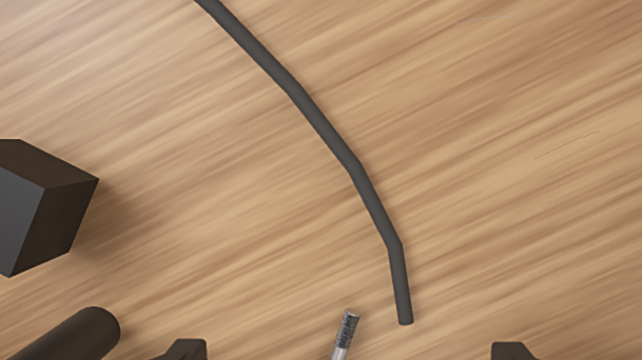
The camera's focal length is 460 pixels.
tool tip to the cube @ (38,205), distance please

9.8 centimetres

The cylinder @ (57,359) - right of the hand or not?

No

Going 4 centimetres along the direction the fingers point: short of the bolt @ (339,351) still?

No

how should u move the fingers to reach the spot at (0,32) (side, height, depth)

11.4 centimetres to the left; 9.5 centimetres up; 3.6 centimetres forward

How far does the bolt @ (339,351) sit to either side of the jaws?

0.3 centimetres to the left

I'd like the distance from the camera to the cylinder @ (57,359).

13.6 centimetres

